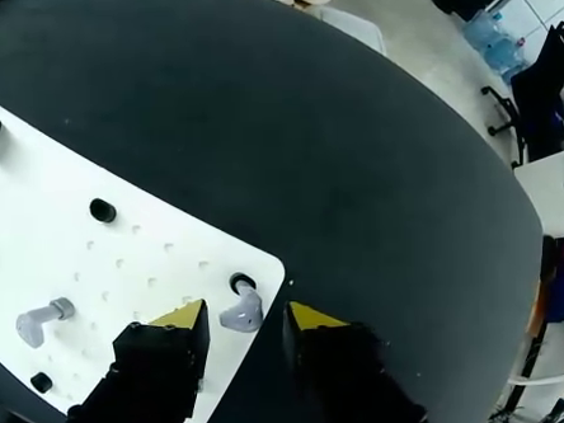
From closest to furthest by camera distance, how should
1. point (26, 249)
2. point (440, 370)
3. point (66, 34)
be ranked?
point (26, 249)
point (66, 34)
point (440, 370)

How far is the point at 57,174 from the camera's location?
0.11m

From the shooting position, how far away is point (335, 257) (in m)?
0.16

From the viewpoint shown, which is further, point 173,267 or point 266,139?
point 266,139

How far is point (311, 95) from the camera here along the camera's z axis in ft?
0.55

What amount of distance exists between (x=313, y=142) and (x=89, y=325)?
170mm

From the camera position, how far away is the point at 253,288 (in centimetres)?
11.7

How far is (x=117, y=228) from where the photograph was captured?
12.0cm

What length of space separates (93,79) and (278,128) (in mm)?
131

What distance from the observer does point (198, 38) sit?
154mm

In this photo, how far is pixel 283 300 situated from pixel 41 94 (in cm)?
21.7

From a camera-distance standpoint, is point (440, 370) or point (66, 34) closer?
point (66, 34)

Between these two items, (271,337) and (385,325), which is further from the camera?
(385,325)

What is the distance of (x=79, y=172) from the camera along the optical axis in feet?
0.38

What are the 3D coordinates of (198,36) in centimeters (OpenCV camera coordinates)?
(-5.5, -12.5, 15.4)

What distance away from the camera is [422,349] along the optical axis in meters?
0.17

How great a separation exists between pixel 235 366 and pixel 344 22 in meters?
1.55

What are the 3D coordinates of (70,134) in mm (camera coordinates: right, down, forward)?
(-130, -48, 123)

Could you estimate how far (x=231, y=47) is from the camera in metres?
0.16

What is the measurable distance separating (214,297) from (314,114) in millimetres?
126

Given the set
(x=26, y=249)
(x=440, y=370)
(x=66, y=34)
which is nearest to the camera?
(x=26, y=249)

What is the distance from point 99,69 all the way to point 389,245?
0.756 ft

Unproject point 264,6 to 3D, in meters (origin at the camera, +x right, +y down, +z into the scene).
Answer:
(-0.008, -0.167, 0.173)
